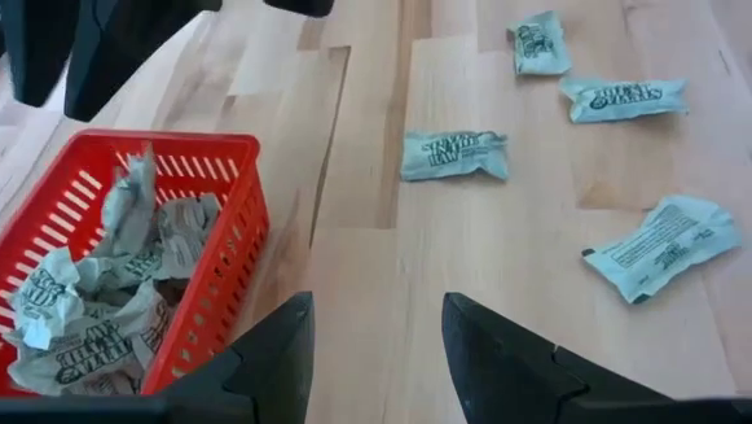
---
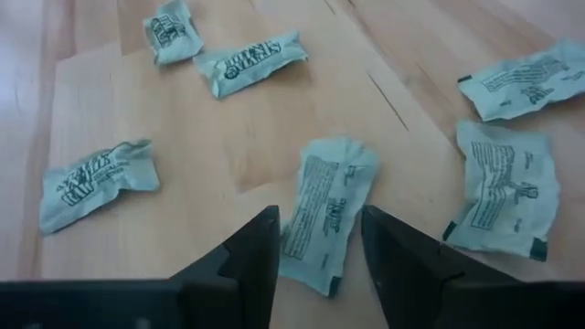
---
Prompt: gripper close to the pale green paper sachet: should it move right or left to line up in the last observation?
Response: Left

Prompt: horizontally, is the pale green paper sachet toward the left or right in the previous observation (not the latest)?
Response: Right

